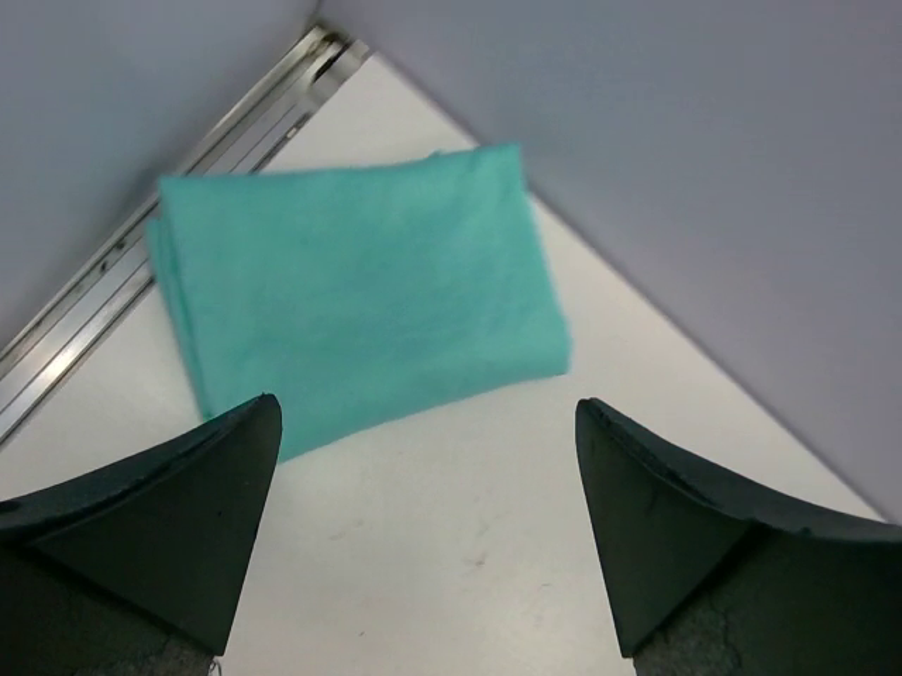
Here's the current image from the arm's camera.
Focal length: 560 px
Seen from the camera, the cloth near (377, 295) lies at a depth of 392 mm.
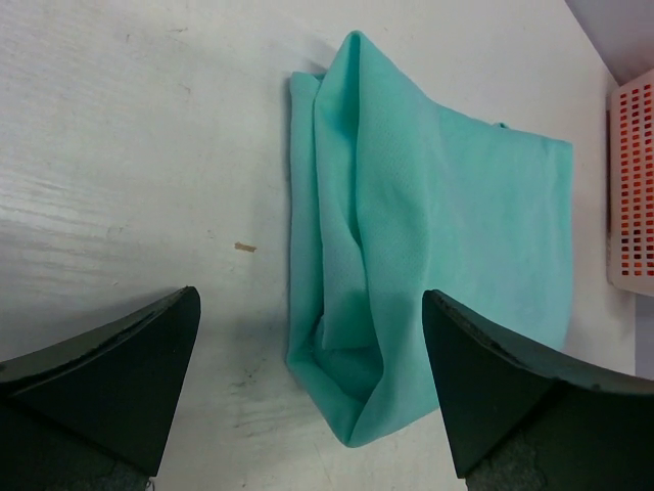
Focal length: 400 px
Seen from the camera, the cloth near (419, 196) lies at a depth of 179 mm.
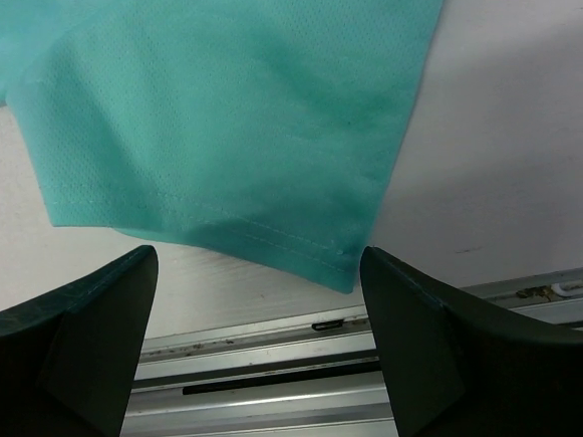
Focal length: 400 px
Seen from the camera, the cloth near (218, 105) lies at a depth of 151 mm.
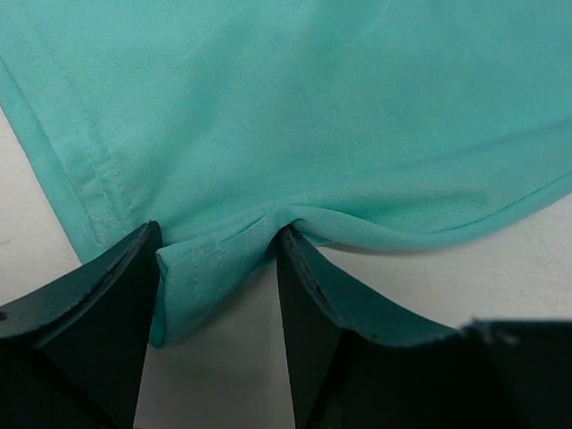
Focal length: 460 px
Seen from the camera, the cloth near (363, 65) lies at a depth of 156 mm.
